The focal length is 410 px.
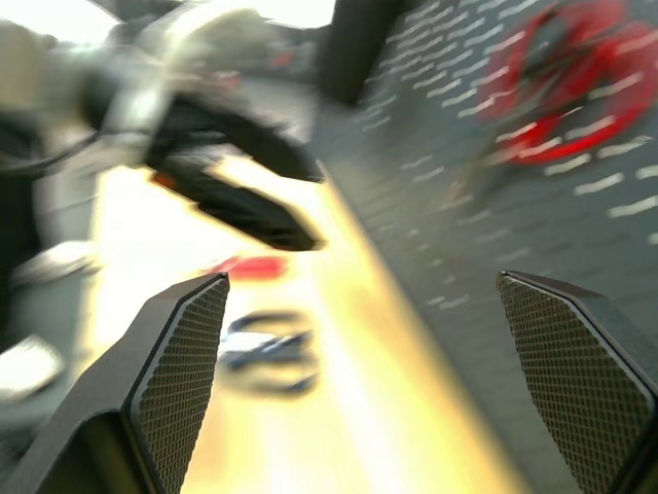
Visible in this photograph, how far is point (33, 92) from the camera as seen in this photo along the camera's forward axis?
186 millimetres

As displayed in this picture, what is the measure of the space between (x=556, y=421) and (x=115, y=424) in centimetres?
8.0

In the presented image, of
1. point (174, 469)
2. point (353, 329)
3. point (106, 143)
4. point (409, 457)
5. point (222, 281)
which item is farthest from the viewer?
point (353, 329)

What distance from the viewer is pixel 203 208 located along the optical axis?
22.3cm

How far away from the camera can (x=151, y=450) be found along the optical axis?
0.061 meters

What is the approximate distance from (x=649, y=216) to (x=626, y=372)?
0.622 ft

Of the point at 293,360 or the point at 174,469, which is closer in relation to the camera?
the point at 174,469

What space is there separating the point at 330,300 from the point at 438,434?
0.152m

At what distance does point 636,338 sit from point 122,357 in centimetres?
8.5

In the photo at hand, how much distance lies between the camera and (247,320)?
1.163ft

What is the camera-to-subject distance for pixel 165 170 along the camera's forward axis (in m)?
0.209

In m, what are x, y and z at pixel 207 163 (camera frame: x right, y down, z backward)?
(-0.060, -0.044, -0.211)

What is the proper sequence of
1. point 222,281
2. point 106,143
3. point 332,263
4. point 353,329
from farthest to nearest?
point 332,263, point 353,329, point 106,143, point 222,281

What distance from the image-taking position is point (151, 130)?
194 millimetres

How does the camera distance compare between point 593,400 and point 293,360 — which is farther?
point 293,360

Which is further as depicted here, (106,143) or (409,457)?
(409,457)

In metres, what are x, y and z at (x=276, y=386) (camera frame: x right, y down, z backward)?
(-0.036, 0.105, -0.310)

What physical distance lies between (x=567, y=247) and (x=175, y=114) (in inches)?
9.32

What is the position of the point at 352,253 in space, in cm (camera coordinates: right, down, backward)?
(3.3, 0.6, -46.1)

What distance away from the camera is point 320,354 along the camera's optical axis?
341mm

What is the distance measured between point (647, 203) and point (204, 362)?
23.0 centimetres

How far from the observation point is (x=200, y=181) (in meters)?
0.214

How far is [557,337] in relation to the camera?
0.262 ft
